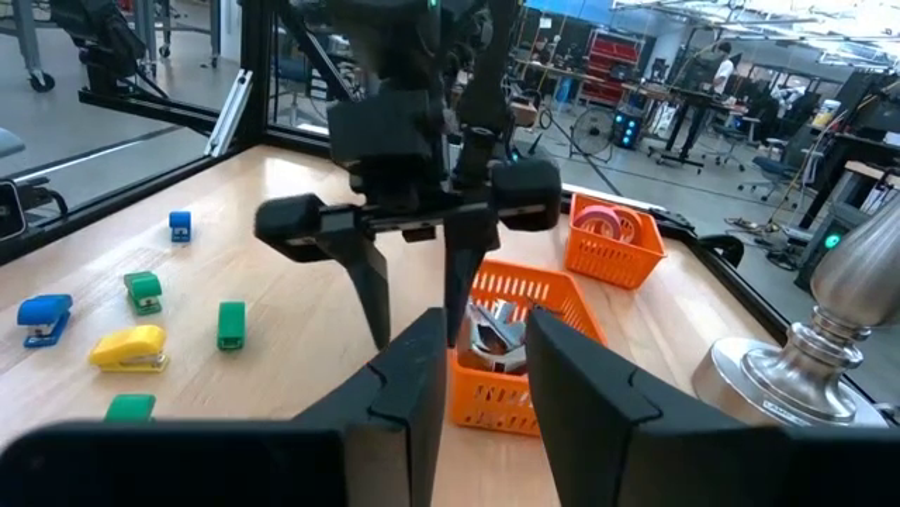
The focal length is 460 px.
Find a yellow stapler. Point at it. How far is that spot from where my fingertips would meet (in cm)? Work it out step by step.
Where the fingertips would meet: at (491, 330), depth ≈ 10.9 cm
Yellow stapler: at (127, 351), depth ≈ 27.0 cm
Forward = object depth - fingertip depth = 27.0 - 10.9 = 16.1 cm
Right of the fingertips ≈ -20.3 cm
Down from the fingertips ≈ 4.0 cm
Distance = √(forward² + right² + down²) = √(16.1² + (-20.3)² + 4.0²) = 26.2 cm
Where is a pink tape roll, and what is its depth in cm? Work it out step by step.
Position in the image: (595, 218)
Edge pixels: (579, 213), (619, 225)
Apparent size = √((619 - 579)² + (225 - 213)²) = 42 px
Real size ≈ 5.4 cm
Depth = focal length · real size / apparent size = 460 · 5.4 / 42 = 59.1 cm
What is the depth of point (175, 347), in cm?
30.5
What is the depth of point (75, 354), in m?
0.281
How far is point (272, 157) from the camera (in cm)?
68.7
